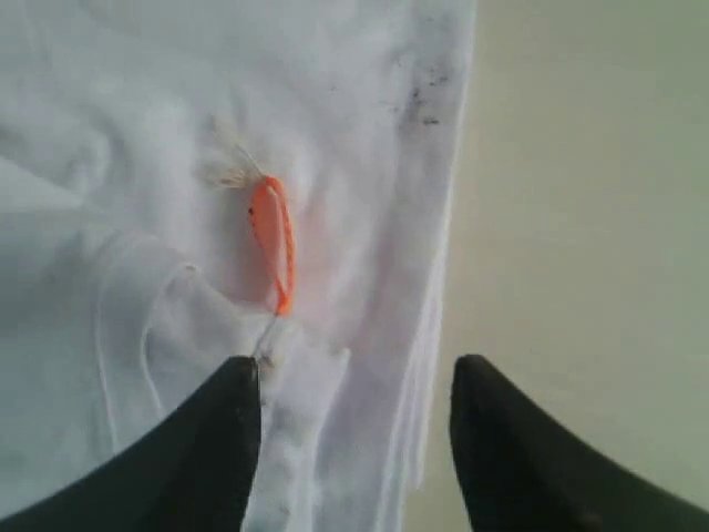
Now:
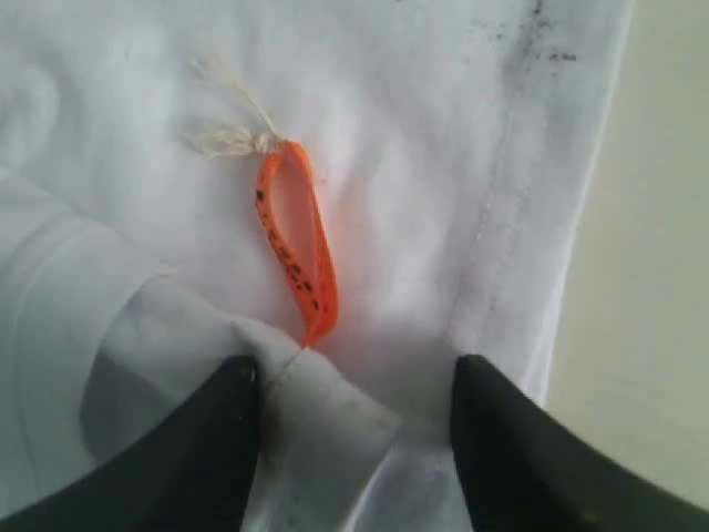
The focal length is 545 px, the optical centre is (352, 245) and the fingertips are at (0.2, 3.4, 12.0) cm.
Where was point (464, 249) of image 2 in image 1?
[384, 239]
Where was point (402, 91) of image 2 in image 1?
[340, 141]
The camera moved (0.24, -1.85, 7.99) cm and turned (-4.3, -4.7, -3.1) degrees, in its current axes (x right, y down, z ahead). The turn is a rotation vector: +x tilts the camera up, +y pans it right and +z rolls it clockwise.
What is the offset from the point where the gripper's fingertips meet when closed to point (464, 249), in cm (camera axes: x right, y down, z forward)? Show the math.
Same point in image 1: (384, 239)
Lens distortion: small
With the camera's turn undone = (384, 239) rotated by (4.3, 4.7, 3.1) degrees = (431, 201)
Shift in y = 201 − 249 = -48 px
Pixels from centre = 201 − 245 = -44 px
Depth = (focal length × move down − pixels from centre × move ahead) / shift = (545 × (-1.85) − (-44) × 7.99) / (-48) = (-1008.25 − (-351.56)) / (-48) = -656.69 / (-48) = 13.7 cm
Right of the camera = (x − centre x) × depth / focal length = (464 − 352) × 13.7 / 545 = 2.8 cm
Down from the camera = (y − centre y) × depth / focal length = (249 − 245) × 13.7 / 545 = 0.1 cm
From the fingertips = (right, down, depth) − fingertips = (2.8, 0.1, 13.7) − (0.2, 3.4, 12.0) = (2.6, -3.3, 1.7) cm
Is that point where the fingertips would close? no
